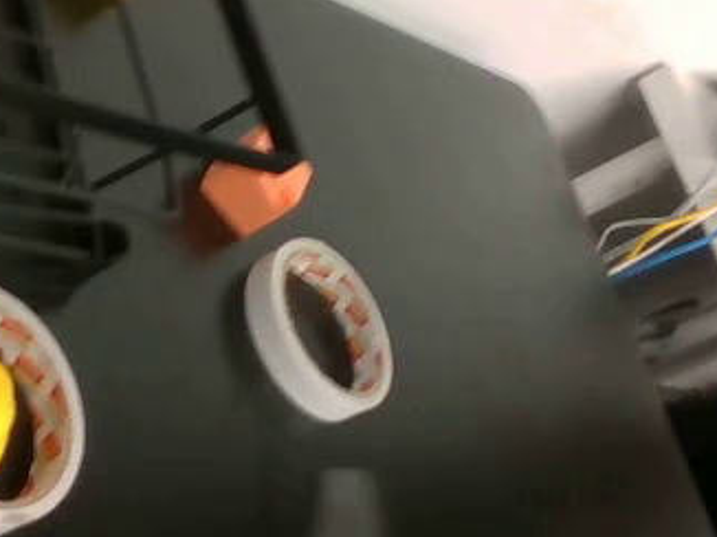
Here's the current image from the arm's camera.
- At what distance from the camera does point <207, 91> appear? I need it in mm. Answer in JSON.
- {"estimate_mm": 745}
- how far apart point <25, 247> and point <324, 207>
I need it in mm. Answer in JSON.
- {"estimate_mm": 281}
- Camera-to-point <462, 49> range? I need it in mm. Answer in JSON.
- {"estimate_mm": 1059}
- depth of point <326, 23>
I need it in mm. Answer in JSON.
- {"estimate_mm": 921}
